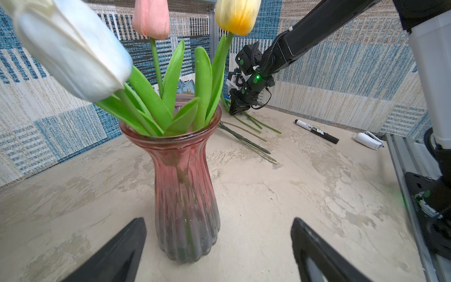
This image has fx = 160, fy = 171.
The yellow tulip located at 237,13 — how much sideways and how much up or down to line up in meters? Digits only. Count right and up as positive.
(0.014, 0.112)
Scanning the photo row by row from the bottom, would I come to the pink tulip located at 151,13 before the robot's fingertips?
no
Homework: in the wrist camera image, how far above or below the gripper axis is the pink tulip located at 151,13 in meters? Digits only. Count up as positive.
0.118
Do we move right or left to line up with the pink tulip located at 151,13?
left
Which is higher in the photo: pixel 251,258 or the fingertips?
the fingertips
